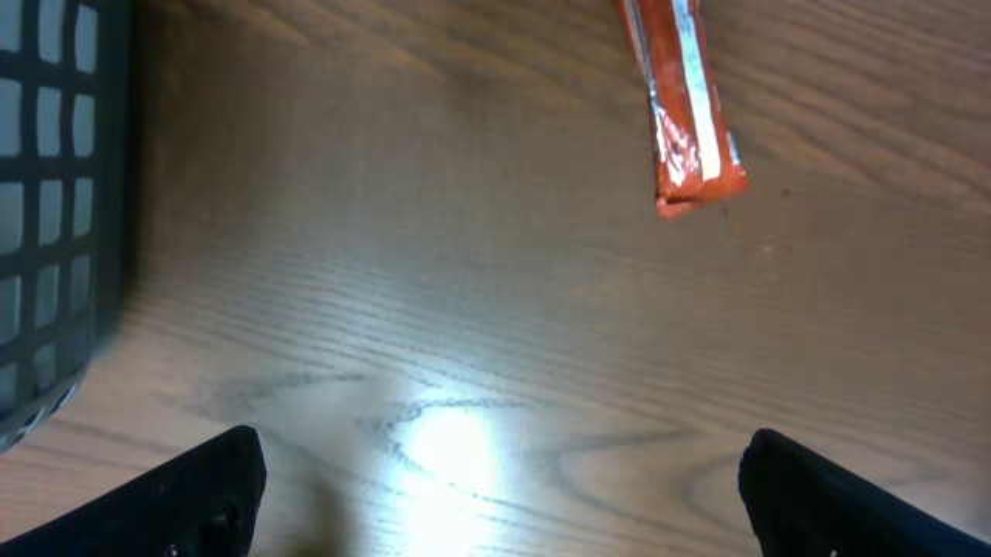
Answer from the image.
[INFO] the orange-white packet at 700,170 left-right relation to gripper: right
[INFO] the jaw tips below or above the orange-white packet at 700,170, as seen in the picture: below
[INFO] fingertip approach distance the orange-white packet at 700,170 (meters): 0.205
